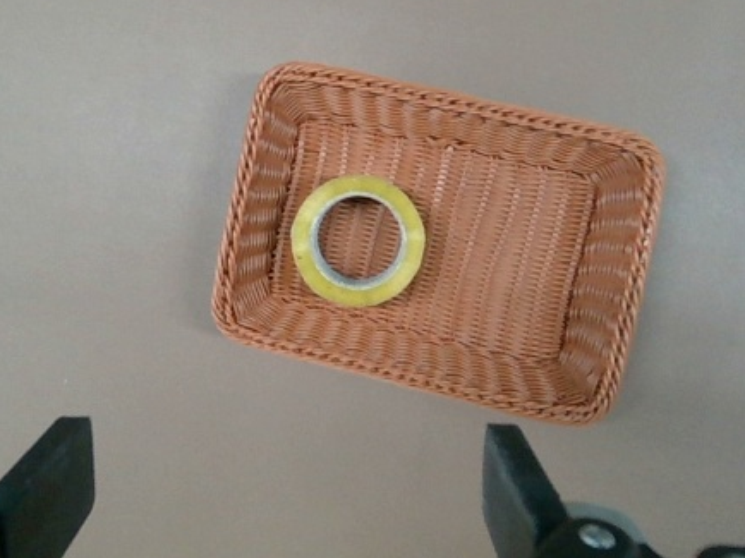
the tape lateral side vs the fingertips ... right
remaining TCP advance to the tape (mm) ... 424
